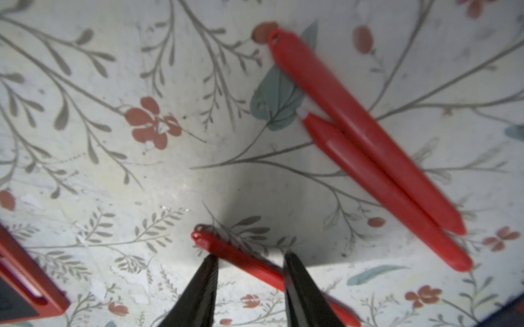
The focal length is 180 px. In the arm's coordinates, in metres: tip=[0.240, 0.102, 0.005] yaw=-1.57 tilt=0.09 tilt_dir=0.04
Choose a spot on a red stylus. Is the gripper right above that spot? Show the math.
Red stylus: pixel (297, 60)
Spot straight below the gripper: (255, 265)
Error right in the image ≈ 0.012 m
Error up in the image ≈ 0.088 m
Image right, in the arm's axes = (cos(yaw), sin(yaw)) = (cos(-1.57), sin(-1.57)) = (0.001, -1.000)
Image up, in the arm's axes = (-sin(yaw), cos(yaw)) = (1.000, 0.001)
Move = error right · image right + error up · image up = 0.012 · (0.001, -1.000) + 0.088 · (1.000, 0.001) = (0.088, -0.012) m
Target = tip + move = (0.240, 0.102) + (0.088, -0.012) = (0.328, 0.090) m
Distance to move = √(0.088² + (-0.012)²) = 0.089 m
Lined up (within 0.02 m)? 0.089 ≥ 0.02, so no
